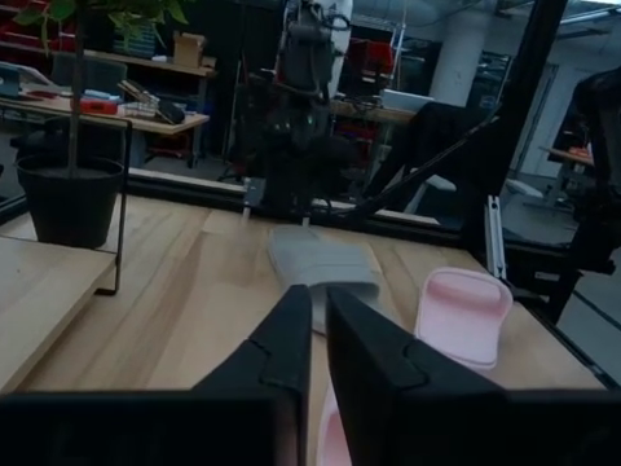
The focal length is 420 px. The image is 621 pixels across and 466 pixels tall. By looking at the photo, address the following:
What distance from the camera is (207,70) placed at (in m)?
4.405

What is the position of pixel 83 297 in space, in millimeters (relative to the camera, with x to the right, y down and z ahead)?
(-200, 56, 353)

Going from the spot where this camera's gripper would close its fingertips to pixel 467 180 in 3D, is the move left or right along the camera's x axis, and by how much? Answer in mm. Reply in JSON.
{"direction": "right", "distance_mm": 281}

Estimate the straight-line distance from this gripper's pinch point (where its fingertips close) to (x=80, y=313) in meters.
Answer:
0.369

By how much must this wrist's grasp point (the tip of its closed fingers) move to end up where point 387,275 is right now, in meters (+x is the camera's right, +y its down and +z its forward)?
(0.113, 0.044, 0.536)

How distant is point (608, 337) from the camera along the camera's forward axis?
253.2cm

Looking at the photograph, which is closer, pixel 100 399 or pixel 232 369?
pixel 100 399

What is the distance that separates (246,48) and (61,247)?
4597 mm

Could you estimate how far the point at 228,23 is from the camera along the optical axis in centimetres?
448.1

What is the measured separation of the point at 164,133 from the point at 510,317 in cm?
177.7

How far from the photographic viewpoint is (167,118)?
2.111 m

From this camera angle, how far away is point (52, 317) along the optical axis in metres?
0.317

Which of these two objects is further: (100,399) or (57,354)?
(57,354)

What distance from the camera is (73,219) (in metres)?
0.477

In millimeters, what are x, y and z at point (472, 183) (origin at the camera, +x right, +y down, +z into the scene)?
(292, -90, 780)

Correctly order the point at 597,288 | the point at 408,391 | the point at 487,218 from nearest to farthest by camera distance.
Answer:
the point at 408,391 → the point at 487,218 → the point at 597,288

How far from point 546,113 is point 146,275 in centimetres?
519.6

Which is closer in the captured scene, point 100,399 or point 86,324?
point 100,399

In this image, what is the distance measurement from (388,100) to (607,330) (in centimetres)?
189.9

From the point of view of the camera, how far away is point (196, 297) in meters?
0.472

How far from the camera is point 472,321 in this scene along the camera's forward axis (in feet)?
1.671

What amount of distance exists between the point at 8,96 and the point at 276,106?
6.463 feet

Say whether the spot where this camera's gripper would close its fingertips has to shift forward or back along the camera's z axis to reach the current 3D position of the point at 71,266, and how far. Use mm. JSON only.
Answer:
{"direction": "forward", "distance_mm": 279}

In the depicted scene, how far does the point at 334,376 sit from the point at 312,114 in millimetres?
493

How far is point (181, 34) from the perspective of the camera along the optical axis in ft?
14.606

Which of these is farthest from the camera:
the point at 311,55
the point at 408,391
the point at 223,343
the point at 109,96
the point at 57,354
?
the point at 109,96

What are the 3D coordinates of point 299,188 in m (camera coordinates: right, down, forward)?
(-0.017, -0.065, 0.612)
